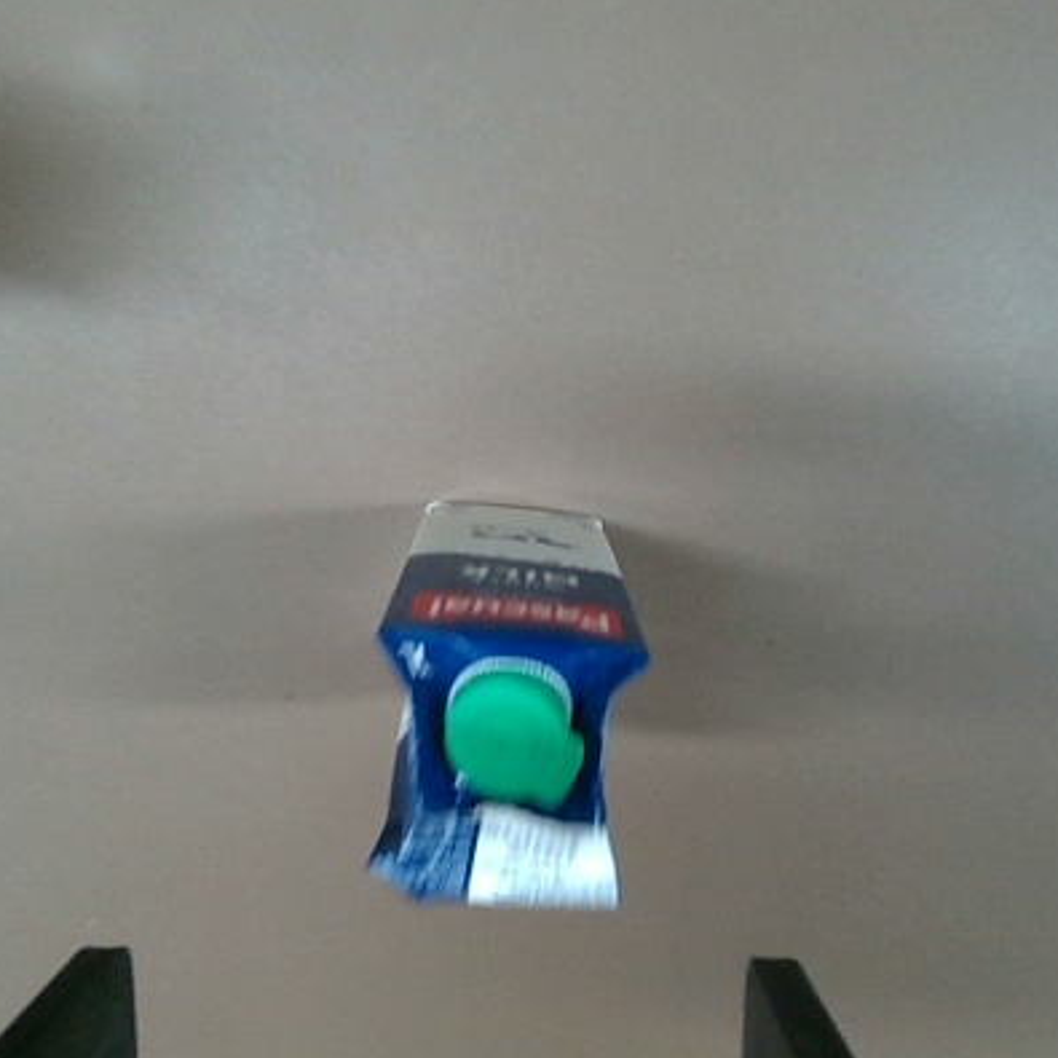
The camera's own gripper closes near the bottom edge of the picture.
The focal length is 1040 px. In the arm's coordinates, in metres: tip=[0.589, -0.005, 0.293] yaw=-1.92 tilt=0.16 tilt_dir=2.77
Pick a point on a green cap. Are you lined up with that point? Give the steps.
Green cap: at (512, 745)
Spot straight below the gripper: (465, 774)
Error right in the picture ≈ 0.012 m
Error up in the picture ≈ 0.008 m
Picture right, in the arm's axes = (cos(yaw), sin(yaw)) = (cos(-1.92), sin(-1.92)) = (-0.342, -0.940)
Picture up, in the arm's axes = (-sin(yaw), cos(yaw)) = (0.940, -0.342)
Move = error right × picture right + error up × picture up = 0.012 × (-0.342, -0.940) + 0.008 × (0.940, -0.342) = (0.003, -0.014) m
Goal = tip + move = (0.589, -0.005) + (0.003, -0.014) = (0.592, -0.019) m
Distance to move = √(0.003² + (-0.014)²) = 0.014 m
Lined up (within 0.02 m)? 0.014 < 0.02, so yes
